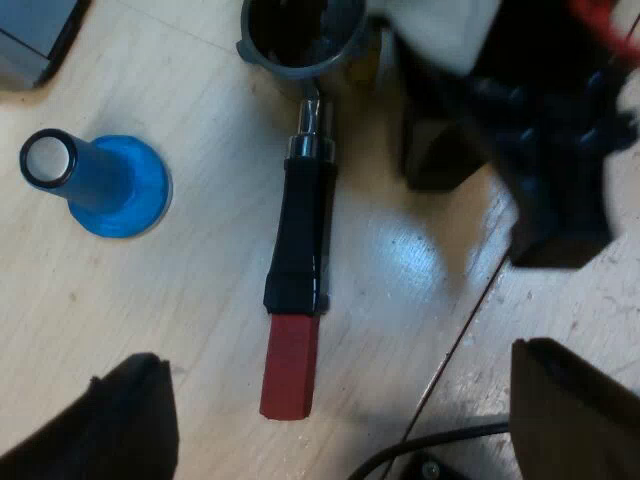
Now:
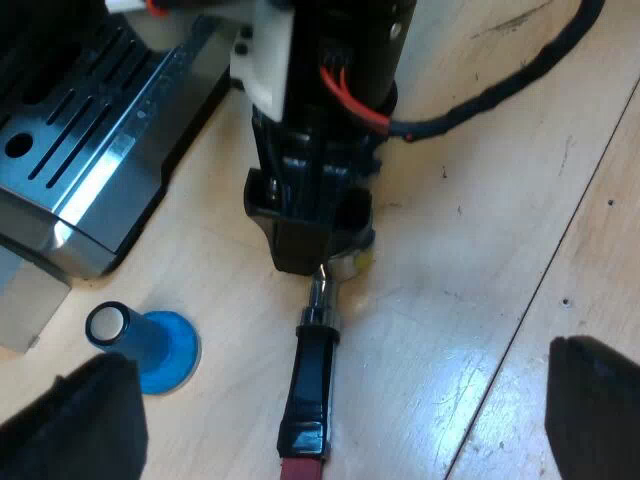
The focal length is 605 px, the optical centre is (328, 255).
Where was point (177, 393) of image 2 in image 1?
[148, 236]
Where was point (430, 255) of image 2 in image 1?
hidden
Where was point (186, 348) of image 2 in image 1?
[154, 183]
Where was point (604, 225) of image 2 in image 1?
out of view
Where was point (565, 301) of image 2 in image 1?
hidden
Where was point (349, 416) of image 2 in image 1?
[354, 263]
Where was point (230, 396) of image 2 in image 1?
[212, 240]
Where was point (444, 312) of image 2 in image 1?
hidden
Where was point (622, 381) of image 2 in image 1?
on the gripper
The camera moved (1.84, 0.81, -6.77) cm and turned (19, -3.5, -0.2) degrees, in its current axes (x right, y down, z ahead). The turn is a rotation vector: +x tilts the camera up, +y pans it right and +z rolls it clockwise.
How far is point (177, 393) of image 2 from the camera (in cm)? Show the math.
In image 1: (148, 236)
Lens distortion: small
With the camera's turn undone = (148, 236) rotated by (-19, 3.5, 0.2) degrees = (180, 440)
Shift in y = 440 - 393 = 47 px
Pixels from centre = 440 - 255 = 185 px
Depth = (focal length * move down - pixels from centre * move ahead) / shift = (605 * 0.81 - 185 * (-6.77)) / 47 = (490.05 - (-1252.45)) / 47 = 1742.5 / 47 = 37.1 cm
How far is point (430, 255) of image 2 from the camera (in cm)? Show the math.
In image 1: hidden, so can't triangulate
Estimated depth ≈ 37.2 cm
